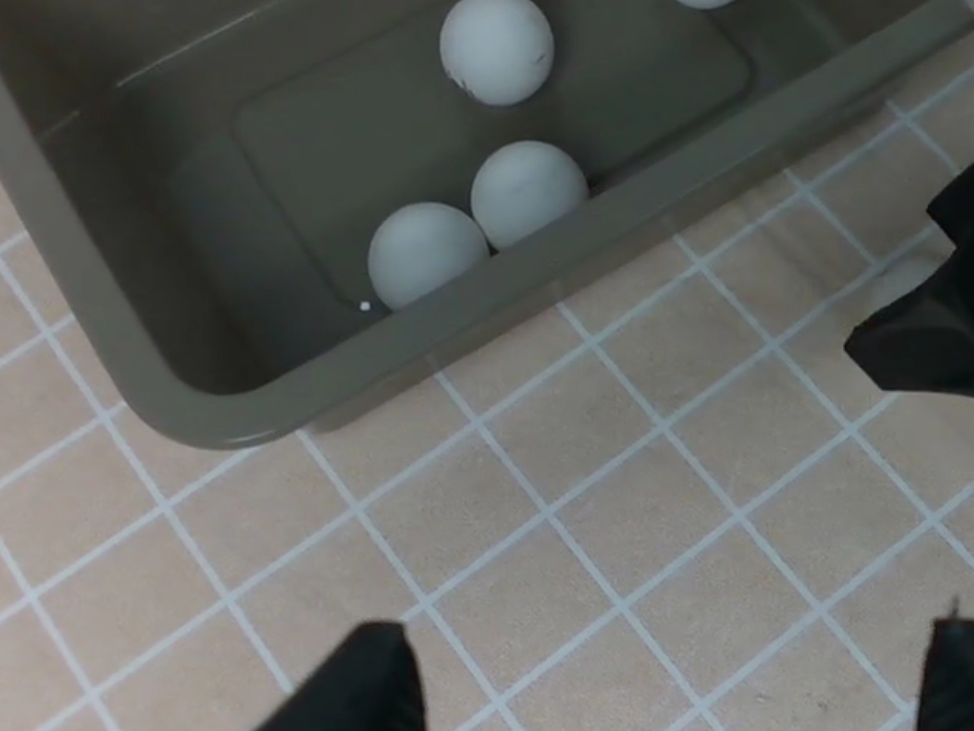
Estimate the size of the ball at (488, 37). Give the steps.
True size ≈ 4.0 cm
Edge pixels: (456, 5), (540, 89)
Size in the image = √((540 - 456)² + (89 - 5)²) = 119 px
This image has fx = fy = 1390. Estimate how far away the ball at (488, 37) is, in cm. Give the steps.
Distance from the camera = focal length · true size / size in the image = 1390 · 4.0 / 119 = 46.7 cm
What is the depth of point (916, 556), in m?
0.44
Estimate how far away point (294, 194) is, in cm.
49.3
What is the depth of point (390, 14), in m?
0.52
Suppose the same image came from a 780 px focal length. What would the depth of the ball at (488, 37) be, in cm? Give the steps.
Distance from the camera = focal length · true size / size in the image = 780 · 4.0 / 119 = 26.2 cm
